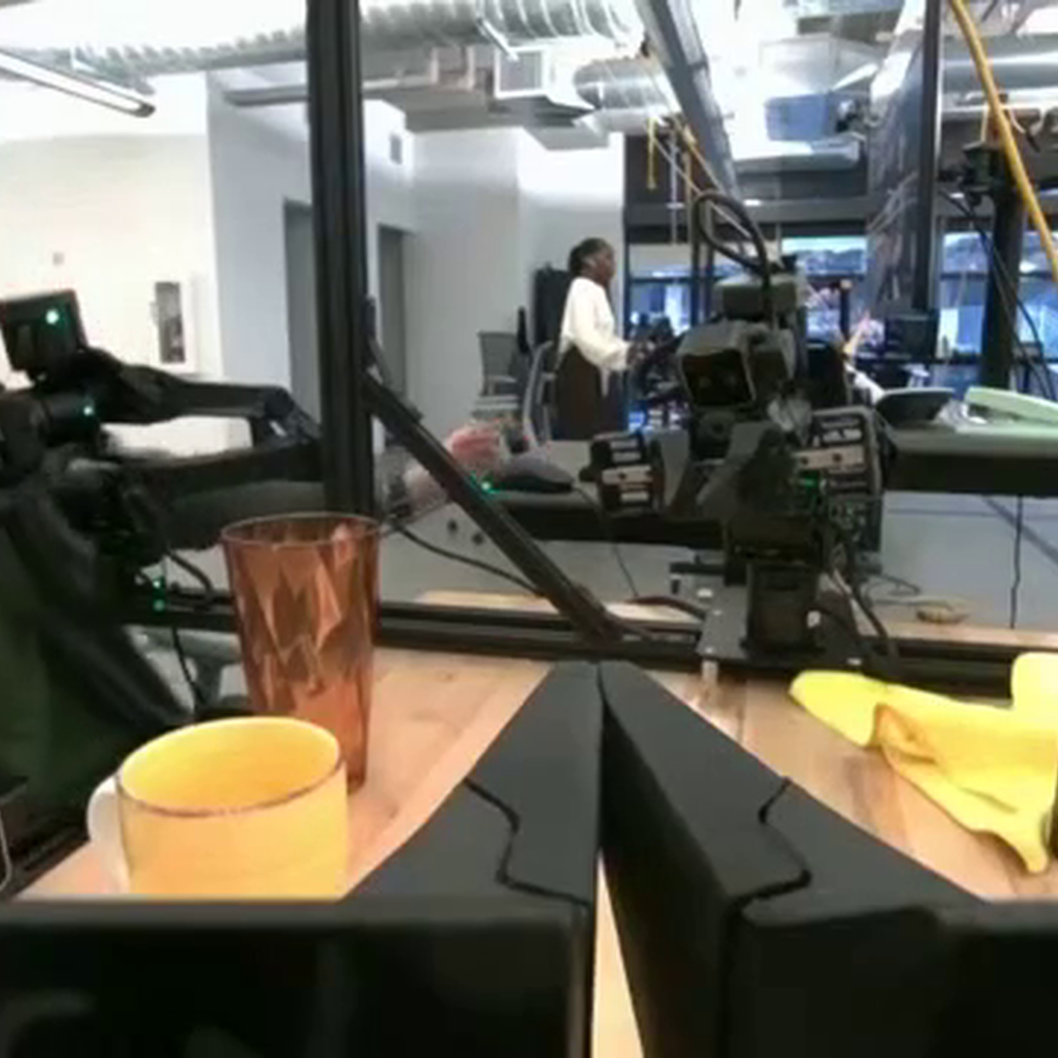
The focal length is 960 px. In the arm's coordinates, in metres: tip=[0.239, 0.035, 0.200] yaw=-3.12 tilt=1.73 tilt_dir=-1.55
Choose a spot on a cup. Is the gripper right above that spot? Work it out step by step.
Cup: at (304, 556)
Going straight down, the gripper lands: below the image
Offset right in the image ~ -0.124 m
Offset up in the image ~ 0.405 m
Image right, in the arm's axes = (cos(yaw), sin(yaw)) = (cos(-3.12), sin(-3.12)) = (-1.000, -0.022)
Image up, in the arm's axes = (-sin(yaw), cos(yaw)) = (0.022, -1.000)
Move = offset right * image right + offset up * image up = -0.124 * (-1.000, -0.022) + 0.405 * (0.022, -1.000) = (0.133, -0.402) m
Target = tip + move = (0.239, 0.035) + (0.133, -0.402) = (0.372, -0.367) m
Distance to move = sqrt(0.133**2 + (-0.402)**2) = 0.423 m
Lined up (within 0.02 m)? 0.423 >= 0.02, so no
